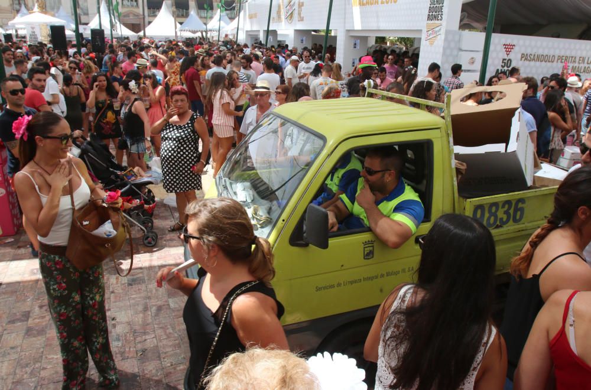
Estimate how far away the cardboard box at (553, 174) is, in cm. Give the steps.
Opposite edges: (534, 174), (567, 174)
Actual span ≈ 33.1 cm
Span in the image = 567 − 534 = 33 px
Focal length ≈ 430 px
Depth = focal length × actual span / span in the image = 430 × 33.1 / 33 = 431.3 cm
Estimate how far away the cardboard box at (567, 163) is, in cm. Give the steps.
Opposite edges: (556, 163), (579, 162)
Actual span ≈ 34.5 cm
Span in the image = √((579 − 556)² + (163 − 162)²) = 23 px
Depth = focal length × actual span / span in the image = 430 × 34.5 / 23 = 645.0 cm
